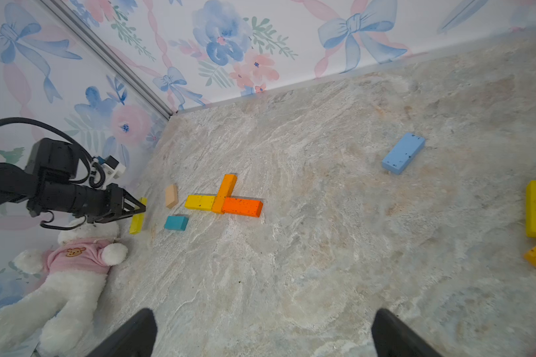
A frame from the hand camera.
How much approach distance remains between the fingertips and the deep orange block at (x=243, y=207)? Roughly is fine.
Roughly 33 cm.
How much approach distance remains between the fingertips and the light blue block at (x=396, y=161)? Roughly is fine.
Roughly 27 cm.
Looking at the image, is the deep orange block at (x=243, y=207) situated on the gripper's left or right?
Left.
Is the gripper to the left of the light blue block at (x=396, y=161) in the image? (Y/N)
Y.
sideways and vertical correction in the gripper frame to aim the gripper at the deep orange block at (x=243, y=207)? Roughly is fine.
Left 5 cm, down 13 cm.
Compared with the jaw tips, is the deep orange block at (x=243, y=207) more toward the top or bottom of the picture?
Top.
